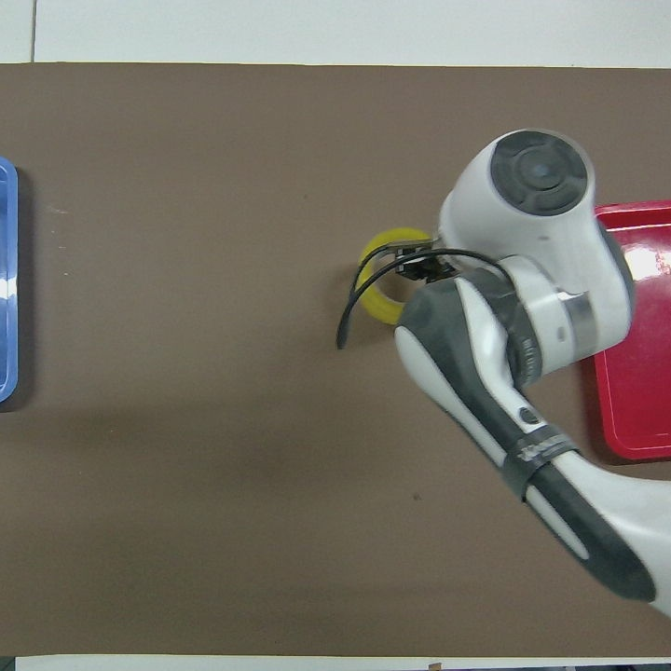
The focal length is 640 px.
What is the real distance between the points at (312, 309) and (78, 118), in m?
0.422
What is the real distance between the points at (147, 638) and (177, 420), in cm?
27.8
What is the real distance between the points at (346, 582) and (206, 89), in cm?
69.0
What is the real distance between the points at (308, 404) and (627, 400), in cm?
42.0
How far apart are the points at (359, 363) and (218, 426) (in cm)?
20.4
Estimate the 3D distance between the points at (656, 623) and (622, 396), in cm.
29.1
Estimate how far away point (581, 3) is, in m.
0.914
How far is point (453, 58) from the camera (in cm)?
90.6
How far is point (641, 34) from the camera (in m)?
0.907
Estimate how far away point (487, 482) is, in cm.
83.8
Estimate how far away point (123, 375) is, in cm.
85.0
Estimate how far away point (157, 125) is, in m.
0.886
